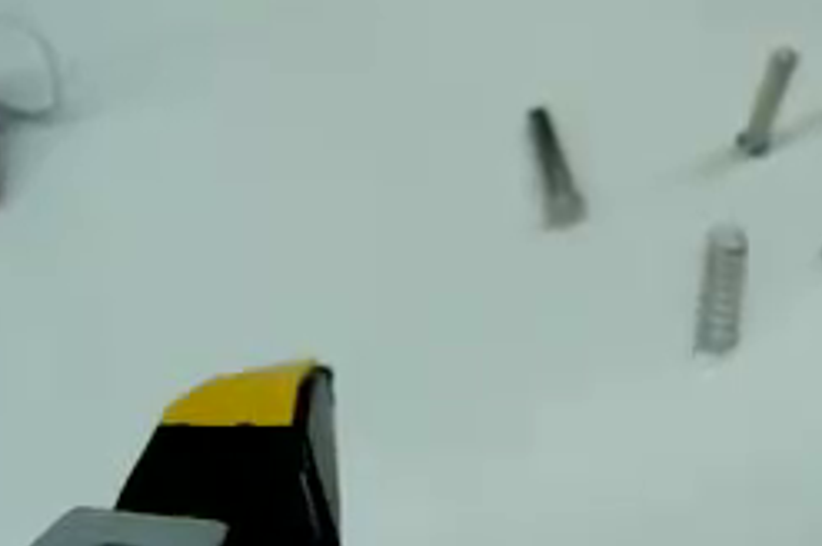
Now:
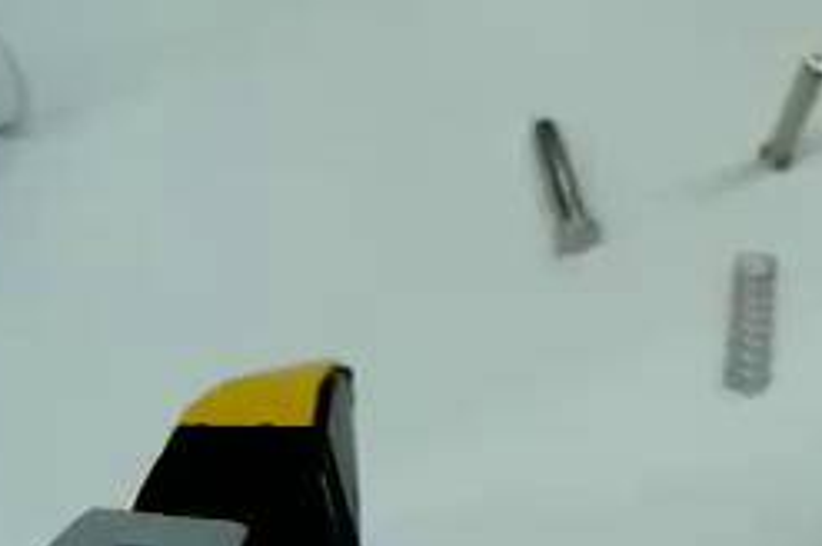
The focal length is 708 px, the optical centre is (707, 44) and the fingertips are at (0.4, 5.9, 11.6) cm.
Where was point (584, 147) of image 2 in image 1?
[575, 133]
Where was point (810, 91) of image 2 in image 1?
[780, 81]
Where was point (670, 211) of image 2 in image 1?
[650, 192]
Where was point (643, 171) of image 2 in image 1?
[630, 156]
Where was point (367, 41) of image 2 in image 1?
[375, 40]
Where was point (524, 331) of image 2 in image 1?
[510, 300]
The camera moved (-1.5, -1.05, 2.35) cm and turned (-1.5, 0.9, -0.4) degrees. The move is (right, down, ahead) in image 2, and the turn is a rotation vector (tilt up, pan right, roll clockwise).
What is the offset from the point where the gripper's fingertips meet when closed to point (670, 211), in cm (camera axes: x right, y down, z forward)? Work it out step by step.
Match in image 1: (650, 192)
Lens distortion: small
Corrected for the turn = (650, 192) rotated by (1.5, -0.9, 0.4) degrees = (638, 173)
Disparity in y = 173 - 211 = -38 px
Pixels from centre = 173 - 44 = 129 px
Depth = (focal length × move down - pixels from centre × move ahead) / disparity = (708 × (-1.05) - 129 × 2.35) / (-38) = (-743.4 - 303.15) / (-38) = -1046.55 / (-38) = 27.5 cm
Right of the camera ≈ -1.5 cm
Down from the camera ≈ 6.7 cm
From the fingertips = (right, down, depth) - fingertips = (-1.5, 6.7, 27.5) - (0.4, 5.9, 11.6) = (-1.9, 0.8, 15.9) cm
Would the fingertips close on that exact spot? no
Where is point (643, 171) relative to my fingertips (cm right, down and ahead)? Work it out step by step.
Match in image 1: (630, 156)
Lens distortion: small
Corrected for the turn = (630, 156) rotated by (1.5, -0.9, 0.4) degrees = (618, 137)
Disparity in y = 137 - 171 = -34 px
Pixels from centre = 137 - 44 = 93 px
Depth = (focal length × move down - pixels from centre × move ahead) / disparity = (708 × (-1.05) - 93 × 2.35) / (-34) = (-743.4 - 218.55) / (-34) = -961.95 / (-34) = 28.3 cm
Right of the camera = (x - centre x) × depth / focal length = (643 - 707) × 28.3 / 708 = -2.6 cm
Down from the camera = (y - centre y) × depth / focal length = (171 - 44) × 28.3 / 708 = 5.1 cm
From the fingertips = (right, down, depth) - fingertips = (-2.6, 5.1, 28.3) - (0.4, 5.9, 11.6) = (-3.0, -0.8, 16.7) cm
Would the fingertips close on that exact spot? no
